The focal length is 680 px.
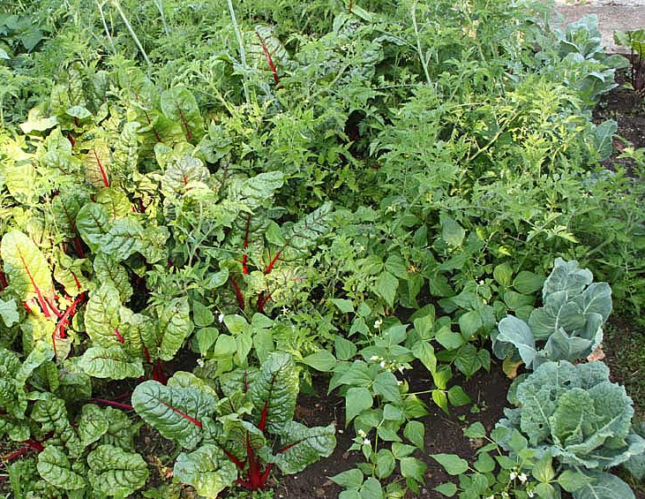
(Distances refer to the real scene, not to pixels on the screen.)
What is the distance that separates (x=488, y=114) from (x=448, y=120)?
0.22m

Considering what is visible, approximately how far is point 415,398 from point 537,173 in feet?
3.18

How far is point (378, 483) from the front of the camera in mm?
2216

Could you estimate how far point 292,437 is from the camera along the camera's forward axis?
2.35 metres

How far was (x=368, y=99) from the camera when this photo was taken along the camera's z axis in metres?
3.30

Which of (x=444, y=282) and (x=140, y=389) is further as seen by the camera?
(x=444, y=282)

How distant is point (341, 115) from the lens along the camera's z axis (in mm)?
2837

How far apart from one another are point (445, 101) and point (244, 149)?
995 mm

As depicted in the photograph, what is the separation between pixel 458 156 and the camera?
2.71 meters

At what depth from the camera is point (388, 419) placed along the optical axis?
7.73 feet

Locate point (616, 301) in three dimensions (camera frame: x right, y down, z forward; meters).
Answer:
(1.19, 0.21, 2.79)

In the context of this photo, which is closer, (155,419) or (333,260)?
(155,419)

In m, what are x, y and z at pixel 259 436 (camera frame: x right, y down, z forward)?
(-0.21, 0.63, 2.27)

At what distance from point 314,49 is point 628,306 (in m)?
1.68

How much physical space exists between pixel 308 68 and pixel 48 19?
75.8 inches

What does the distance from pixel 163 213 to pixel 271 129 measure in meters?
0.62

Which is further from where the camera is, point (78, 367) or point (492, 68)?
point (492, 68)

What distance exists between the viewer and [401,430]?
2.50 metres

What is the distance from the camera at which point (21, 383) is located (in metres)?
2.41

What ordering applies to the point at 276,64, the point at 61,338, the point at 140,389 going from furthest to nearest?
1. the point at 276,64
2. the point at 61,338
3. the point at 140,389

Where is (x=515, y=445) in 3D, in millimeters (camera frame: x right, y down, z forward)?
(628, 638, 2216)

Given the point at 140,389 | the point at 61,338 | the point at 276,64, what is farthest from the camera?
the point at 276,64

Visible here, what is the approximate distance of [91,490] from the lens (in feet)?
7.88
